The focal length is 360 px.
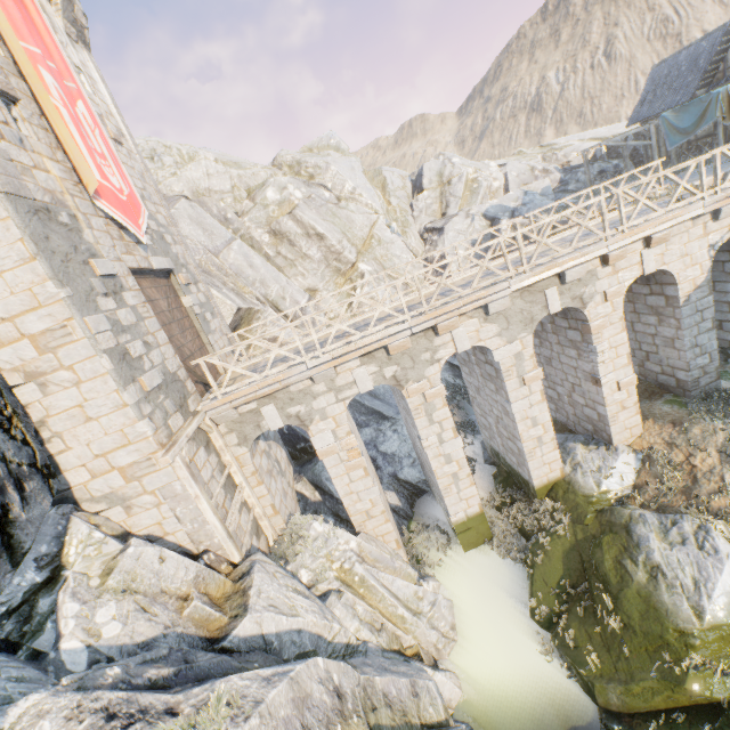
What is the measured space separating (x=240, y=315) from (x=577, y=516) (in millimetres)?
15629

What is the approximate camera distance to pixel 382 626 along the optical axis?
378 inches

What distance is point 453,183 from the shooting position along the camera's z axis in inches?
1175

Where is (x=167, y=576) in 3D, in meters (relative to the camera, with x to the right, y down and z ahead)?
(-3.73, 3.99, 6.88)

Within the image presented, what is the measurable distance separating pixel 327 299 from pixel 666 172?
1801 centimetres

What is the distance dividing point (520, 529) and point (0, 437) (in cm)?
1367

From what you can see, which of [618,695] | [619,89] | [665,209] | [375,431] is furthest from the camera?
[619,89]

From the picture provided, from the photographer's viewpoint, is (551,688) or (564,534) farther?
(564,534)

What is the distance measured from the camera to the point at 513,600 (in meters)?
10.6

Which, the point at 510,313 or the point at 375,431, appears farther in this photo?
the point at 375,431

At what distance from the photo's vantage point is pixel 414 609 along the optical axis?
33.3 feet

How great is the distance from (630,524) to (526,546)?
3.13 meters

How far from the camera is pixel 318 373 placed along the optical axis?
998 cm

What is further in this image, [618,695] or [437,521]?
[437,521]

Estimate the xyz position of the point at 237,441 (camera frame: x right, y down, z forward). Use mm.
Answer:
(-3629, 2197, 10414)

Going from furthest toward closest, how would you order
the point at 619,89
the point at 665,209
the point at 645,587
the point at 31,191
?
the point at 619,89 → the point at 665,209 → the point at 645,587 → the point at 31,191

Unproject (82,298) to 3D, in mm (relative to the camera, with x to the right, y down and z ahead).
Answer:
(-5484, -1296, 7090)

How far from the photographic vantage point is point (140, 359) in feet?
26.9

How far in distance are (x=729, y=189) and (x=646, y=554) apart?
33.9ft

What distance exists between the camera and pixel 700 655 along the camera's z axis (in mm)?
7230

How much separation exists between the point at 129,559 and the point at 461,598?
366 inches

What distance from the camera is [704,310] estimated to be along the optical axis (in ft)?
37.7

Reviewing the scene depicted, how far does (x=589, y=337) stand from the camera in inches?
445
